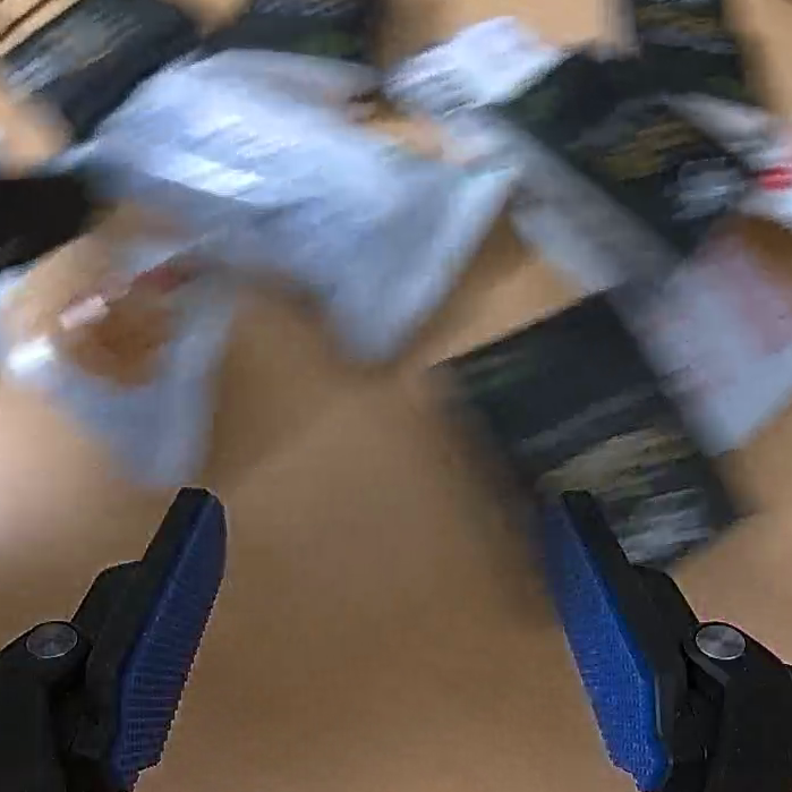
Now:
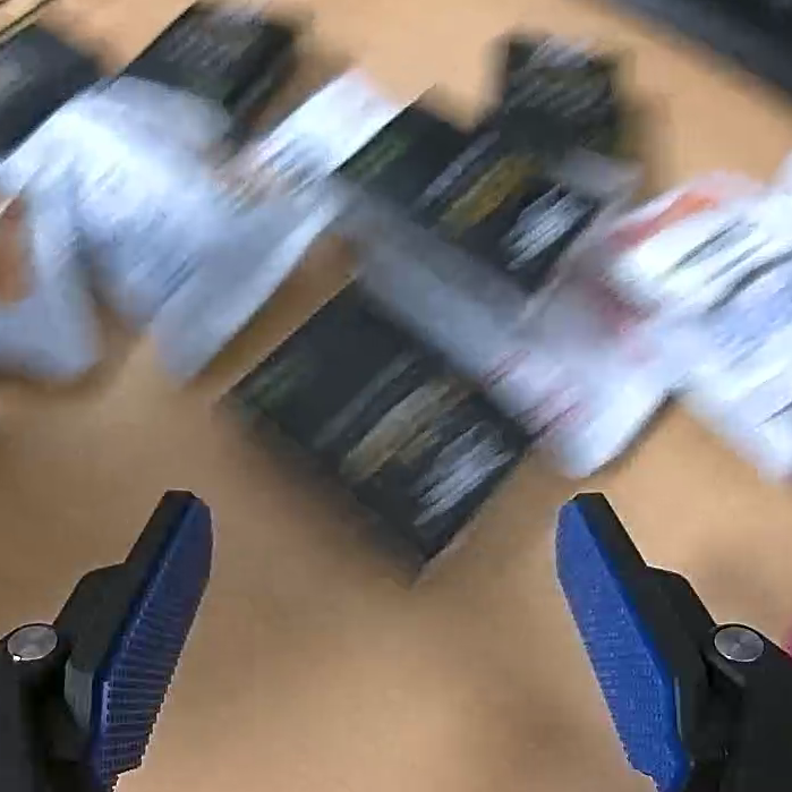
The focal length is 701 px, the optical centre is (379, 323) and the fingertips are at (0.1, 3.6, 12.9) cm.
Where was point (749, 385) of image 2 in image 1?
out of view
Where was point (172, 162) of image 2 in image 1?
[316, 126]
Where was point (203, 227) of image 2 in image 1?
[370, 192]
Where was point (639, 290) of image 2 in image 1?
out of view
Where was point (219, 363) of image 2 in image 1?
[414, 331]
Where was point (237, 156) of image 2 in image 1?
[383, 114]
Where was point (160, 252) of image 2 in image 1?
[332, 220]
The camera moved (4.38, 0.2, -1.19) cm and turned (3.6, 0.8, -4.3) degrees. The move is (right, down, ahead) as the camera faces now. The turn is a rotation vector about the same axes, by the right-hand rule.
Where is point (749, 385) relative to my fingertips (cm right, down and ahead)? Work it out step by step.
Match in image 1: out of view, so can't triangulate
Estimated depth ≈ 16.0 cm
Right of the camera ≈ 9.4 cm
Down from the camera ≈ 1.6 cm
From the fingertips = (right, down, depth) − fingertips = (9.4, 1.6, 16.0) − (0.1, 3.6, 12.9) = (9.3, -2.0, 3.1) cm
Would the fingertips close on that exact spot? no
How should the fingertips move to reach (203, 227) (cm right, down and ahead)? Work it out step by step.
Match in image 1: (370, 192)
Lens distortion: small
Corrected for the turn = (370, 192) rotated by (-3.6, -0.8, 4.3) degrees = (368, 236)
Parallax in x = 368 − 203 = 165 px
Pixels from centre = 368 − 379 = -11 px
Depth = (focal length × move right − pixels from centre × move ahead) / parallax = (701 × 4.38 − (-11) × (-1.19)) / 165 = (3070.38 − 13.09) / 165 = 3057.29 / 165 = 18.5 cm
Right of the camera ≈ -4.8 cm
Down from the camera ≈ -2.6 cm
From the fingertips = (right, down, depth) − fingertips = (-4.8, -2.6, 18.5) − (0.1, 3.6, 12.9) = (-4.9, -6.2, 5.6) cm
Would the fingertips close on that exact spot? no
